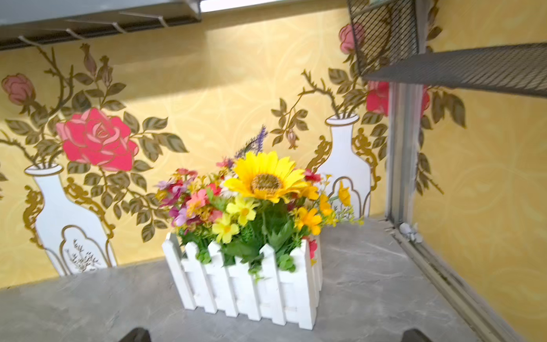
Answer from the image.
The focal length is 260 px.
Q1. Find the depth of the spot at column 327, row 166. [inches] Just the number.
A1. 21.4

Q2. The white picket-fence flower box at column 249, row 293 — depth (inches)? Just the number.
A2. 13.4

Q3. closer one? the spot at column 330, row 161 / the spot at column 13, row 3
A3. spot at column 13, row 3

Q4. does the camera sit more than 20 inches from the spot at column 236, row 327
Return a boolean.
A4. False

